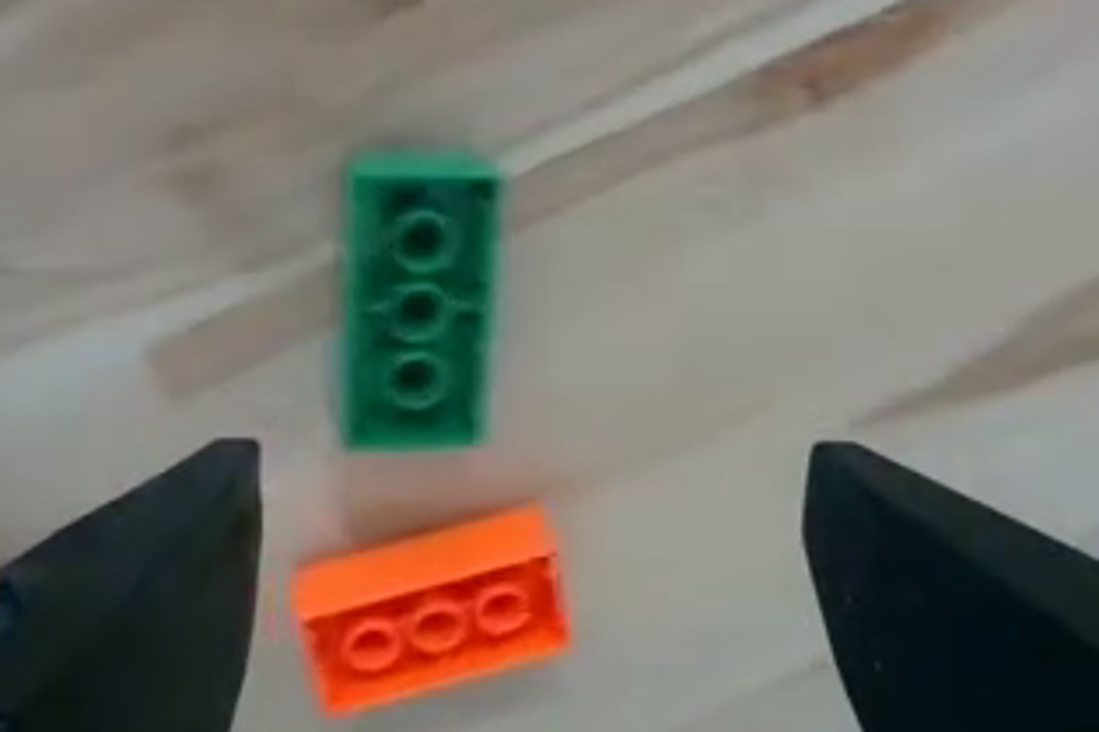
End to end, the green block near (418, 190) spans about 6.6 centimetres.
Measured across, the green block near (418, 190) comes to 3.2 centimetres.
Taking depth into account, the red-orange block near (432, 611) and the green block near (418, 190) are 11.0 centimetres apart.
Of the red-orange block near (432, 611) and the green block near (418, 190), the one sitting further away is the red-orange block.
At its longest, the red-orange block near (432, 611) measures roughly 6.5 centimetres.
The red-orange block near (432, 611) is approximately 3.8 centimetres in width.
